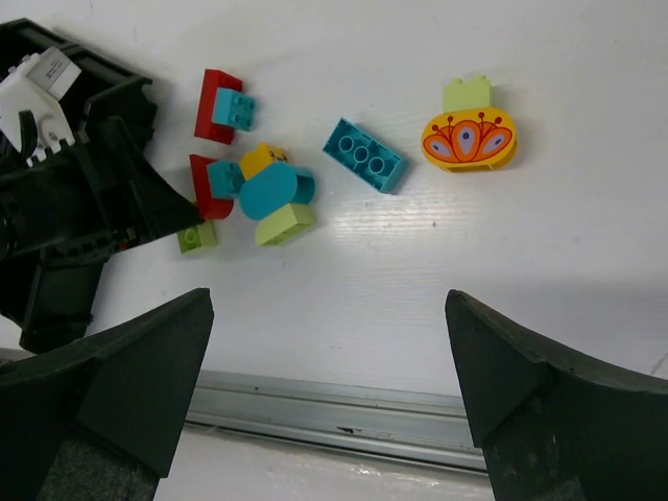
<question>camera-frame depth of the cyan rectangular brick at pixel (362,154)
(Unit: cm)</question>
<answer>33.3 centimeters.</answer>
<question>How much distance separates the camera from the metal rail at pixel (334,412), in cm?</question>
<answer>38.0 centimeters.</answer>
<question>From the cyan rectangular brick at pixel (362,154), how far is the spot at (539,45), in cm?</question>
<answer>14.8 centimeters.</answer>
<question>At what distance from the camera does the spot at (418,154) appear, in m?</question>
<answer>0.328 meters.</answer>
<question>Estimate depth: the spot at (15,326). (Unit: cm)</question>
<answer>59.3 centimeters.</answer>
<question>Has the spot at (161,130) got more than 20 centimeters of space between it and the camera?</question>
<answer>Yes.</answer>
